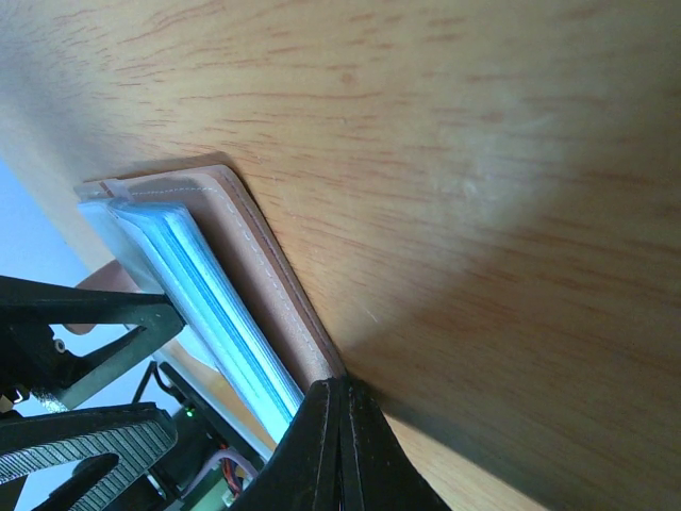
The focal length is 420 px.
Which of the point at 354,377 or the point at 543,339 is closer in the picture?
the point at 543,339

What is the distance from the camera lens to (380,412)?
2.98 inches

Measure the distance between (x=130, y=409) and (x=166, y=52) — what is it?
9.9 cm

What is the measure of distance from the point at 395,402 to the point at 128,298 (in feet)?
0.401

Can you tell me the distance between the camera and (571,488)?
0.059 meters

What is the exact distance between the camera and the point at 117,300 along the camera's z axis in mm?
161

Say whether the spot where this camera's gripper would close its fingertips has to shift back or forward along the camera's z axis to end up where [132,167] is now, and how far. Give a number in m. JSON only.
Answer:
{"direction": "forward", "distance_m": 0.023}

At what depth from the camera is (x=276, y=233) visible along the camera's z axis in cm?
7.7

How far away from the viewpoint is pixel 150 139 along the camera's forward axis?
9.4 cm

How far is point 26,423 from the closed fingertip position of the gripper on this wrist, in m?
0.085

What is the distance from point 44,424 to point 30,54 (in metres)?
0.106

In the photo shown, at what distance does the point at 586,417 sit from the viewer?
0.048 metres

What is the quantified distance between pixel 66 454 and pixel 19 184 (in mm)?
561

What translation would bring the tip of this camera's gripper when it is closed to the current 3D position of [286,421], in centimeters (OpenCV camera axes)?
(-1.4, 1.0, 1.3)

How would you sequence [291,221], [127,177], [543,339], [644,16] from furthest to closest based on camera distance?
[127,177], [291,221], [543,339], [644,16]

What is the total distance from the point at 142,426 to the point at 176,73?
0.318ft

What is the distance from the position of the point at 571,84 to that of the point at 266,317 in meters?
0.077

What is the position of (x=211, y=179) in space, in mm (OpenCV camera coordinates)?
(-22, -13, 74)

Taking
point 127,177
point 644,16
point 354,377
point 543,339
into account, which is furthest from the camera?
point 127,177

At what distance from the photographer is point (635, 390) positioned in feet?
0.134

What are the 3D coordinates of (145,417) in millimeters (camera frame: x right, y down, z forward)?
(-55, 47, 118)

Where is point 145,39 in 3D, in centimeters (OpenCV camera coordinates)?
(-3.2, -3.5, 6.8)

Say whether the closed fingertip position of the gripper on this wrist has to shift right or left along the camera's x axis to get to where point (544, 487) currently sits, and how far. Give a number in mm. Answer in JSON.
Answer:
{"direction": "right", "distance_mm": 32}

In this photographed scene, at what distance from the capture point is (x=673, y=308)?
0.033 metres

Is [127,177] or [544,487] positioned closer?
[544,487]

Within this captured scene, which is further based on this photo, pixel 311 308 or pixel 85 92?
pixel 85 92

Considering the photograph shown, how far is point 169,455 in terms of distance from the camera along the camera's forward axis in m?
0.414
